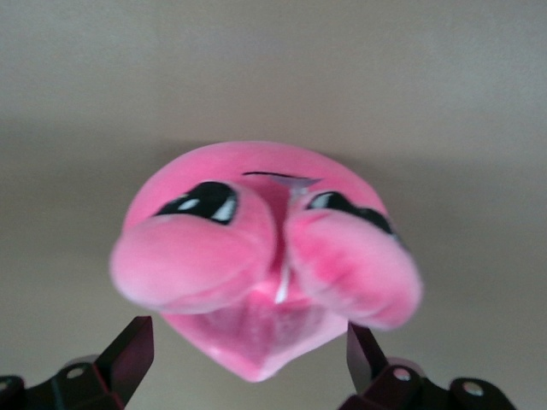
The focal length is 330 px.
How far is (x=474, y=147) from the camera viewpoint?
272 mm

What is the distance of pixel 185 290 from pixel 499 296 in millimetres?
336

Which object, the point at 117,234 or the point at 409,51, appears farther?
the point at 117,234

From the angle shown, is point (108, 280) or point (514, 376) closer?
point (108, 280)

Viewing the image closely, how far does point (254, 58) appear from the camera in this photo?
249 millimetres

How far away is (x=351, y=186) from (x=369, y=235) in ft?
0.530

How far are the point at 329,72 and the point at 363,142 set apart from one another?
62 millimetres

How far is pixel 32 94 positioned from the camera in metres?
0.257

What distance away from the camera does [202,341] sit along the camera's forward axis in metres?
0.162

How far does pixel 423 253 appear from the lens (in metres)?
0.302

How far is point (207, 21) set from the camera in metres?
0.241

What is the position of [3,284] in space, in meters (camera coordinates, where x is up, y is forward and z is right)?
(-0.074, 0.311, -0.258)

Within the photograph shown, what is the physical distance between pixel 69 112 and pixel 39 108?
0.92 inches

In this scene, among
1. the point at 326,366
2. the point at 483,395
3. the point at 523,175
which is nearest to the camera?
the point at 483,395

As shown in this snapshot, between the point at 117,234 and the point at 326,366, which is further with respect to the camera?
the point at 326,366

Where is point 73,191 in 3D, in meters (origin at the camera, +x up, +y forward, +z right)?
(0.013, 0.282, -0.174)

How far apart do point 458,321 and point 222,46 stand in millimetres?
333

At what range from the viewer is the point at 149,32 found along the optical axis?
9.57 inches

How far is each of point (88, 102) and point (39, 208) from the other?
0.107 meters

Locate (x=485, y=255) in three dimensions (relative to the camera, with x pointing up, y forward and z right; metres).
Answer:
(-0.046, 0.304, 0.194)

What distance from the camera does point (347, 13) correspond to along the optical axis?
240 mm

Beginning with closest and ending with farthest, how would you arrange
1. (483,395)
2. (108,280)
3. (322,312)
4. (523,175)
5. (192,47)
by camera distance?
(483,395)
(322,312)
(192,47)
(523,175)
(108,280)

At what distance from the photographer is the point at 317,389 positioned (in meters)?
0.353
